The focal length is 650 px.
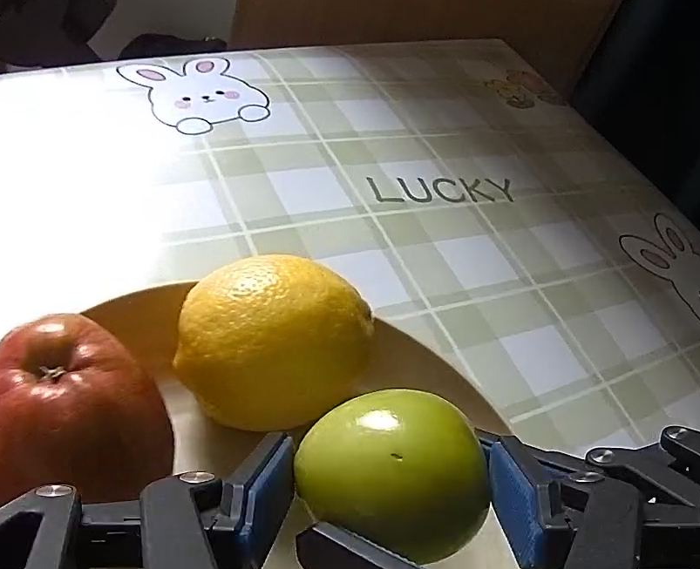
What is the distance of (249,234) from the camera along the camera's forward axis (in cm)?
29.1

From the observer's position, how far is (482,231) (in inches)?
13.21

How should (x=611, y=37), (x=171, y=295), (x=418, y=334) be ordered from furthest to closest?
(x=611, y=37) > (x=418, y=334) > (x=171, y=295)

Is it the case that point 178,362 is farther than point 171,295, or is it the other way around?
point 171,295

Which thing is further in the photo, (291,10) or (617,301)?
(291,10)

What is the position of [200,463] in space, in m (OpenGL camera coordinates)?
(-0.050, -0.058, -0.206)

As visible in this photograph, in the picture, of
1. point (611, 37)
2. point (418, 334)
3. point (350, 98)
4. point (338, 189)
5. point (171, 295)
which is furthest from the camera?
point (611, 37)

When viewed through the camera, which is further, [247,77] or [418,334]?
[247,77]

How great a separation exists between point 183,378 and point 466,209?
199mm

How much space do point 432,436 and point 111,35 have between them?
1185mm

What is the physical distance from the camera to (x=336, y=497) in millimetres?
138

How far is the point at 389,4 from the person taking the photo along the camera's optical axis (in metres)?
0.517

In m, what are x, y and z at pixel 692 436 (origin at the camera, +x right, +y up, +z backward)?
(0.099, -0.044, -0.167)

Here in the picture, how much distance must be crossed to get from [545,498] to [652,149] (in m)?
0.485

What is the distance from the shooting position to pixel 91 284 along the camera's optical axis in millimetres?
249

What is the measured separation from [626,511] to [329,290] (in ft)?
0.421

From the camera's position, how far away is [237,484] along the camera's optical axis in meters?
0.113

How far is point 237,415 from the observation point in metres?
0.200

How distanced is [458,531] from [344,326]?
8.2 cm

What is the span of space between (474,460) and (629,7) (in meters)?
0.497

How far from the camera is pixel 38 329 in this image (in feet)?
0.529

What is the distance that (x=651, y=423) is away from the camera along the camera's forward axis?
0.274 m

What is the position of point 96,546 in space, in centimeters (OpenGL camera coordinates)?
(-4.1, -4.2, -9.3)
